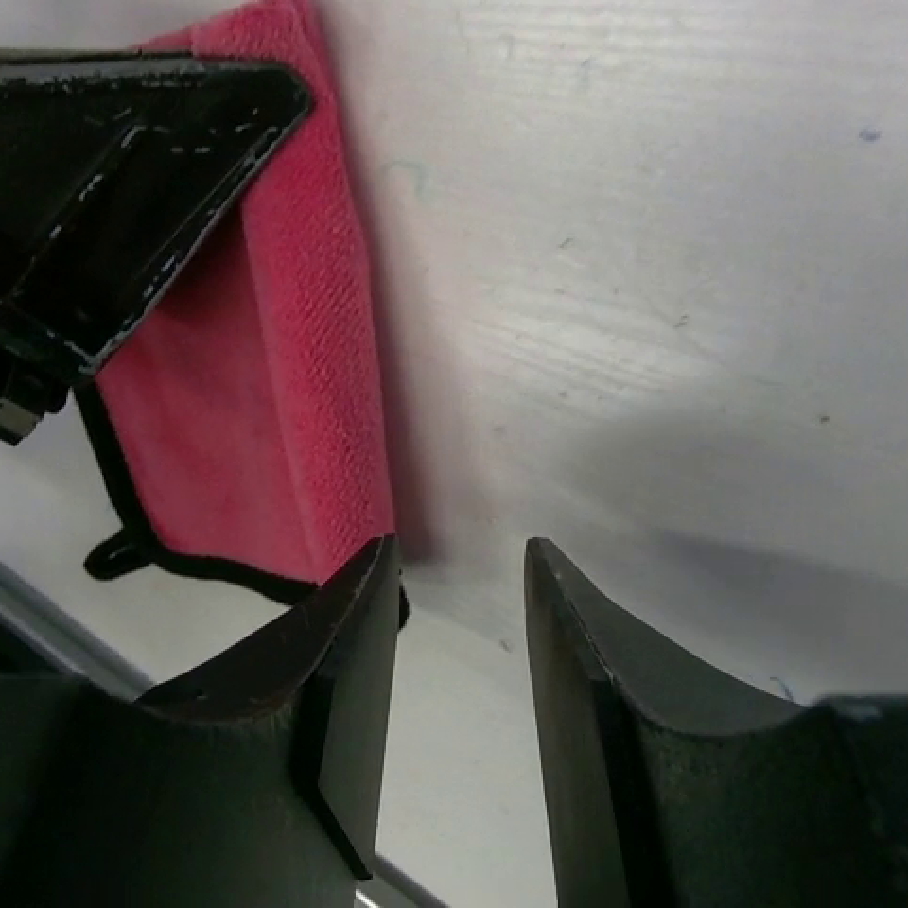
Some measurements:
> Give me the fingertip distance to the pink towel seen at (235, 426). Tell me briefly.
roughly 91 mm
